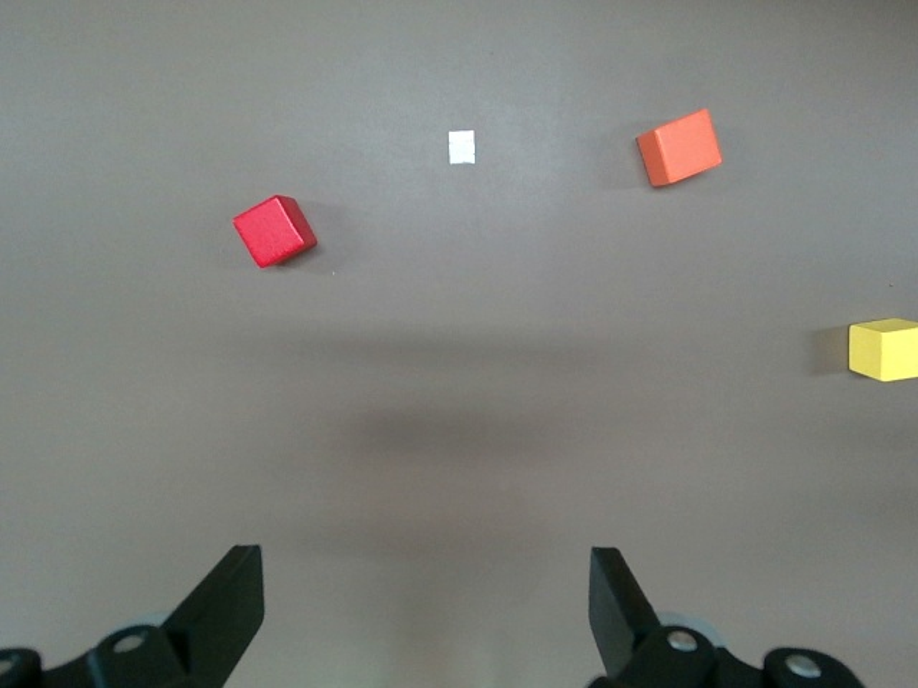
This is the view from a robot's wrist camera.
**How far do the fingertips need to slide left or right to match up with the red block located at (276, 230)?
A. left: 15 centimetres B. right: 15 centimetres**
A. left: 15 centimetres

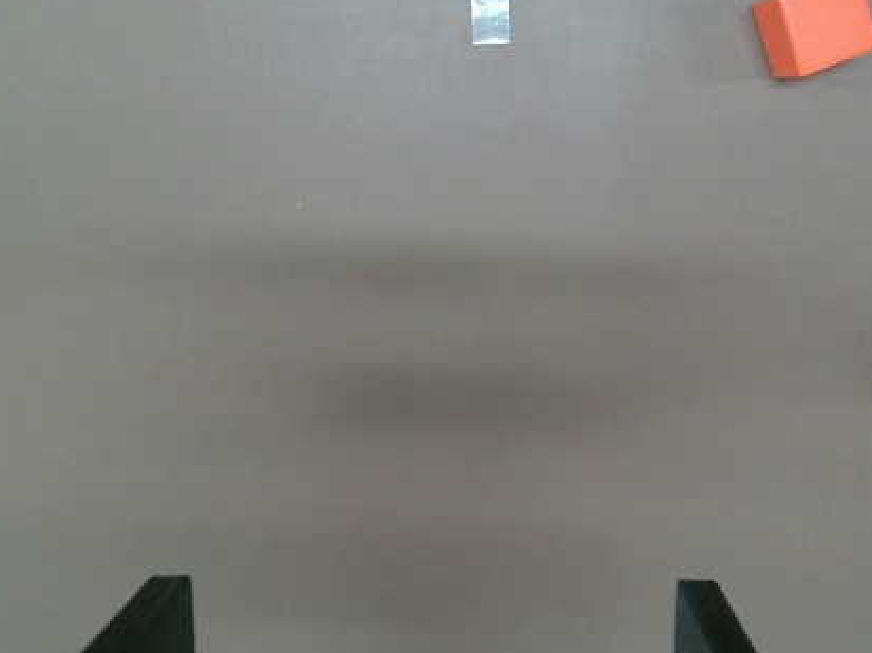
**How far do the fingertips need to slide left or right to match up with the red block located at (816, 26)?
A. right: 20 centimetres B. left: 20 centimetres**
A. right: 20 centimetres

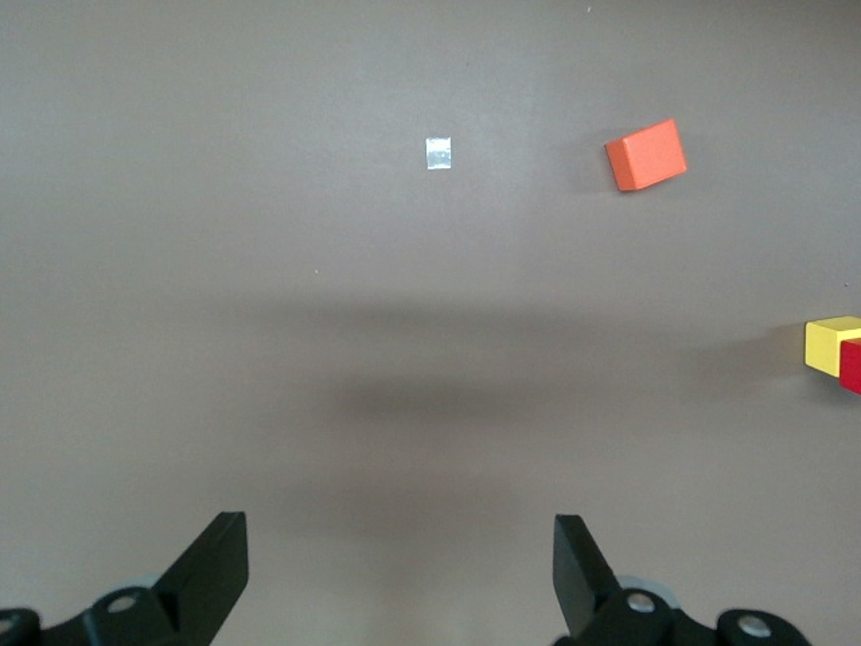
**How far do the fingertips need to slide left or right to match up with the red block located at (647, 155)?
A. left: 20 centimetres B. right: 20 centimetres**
B. right: 20 centimetres

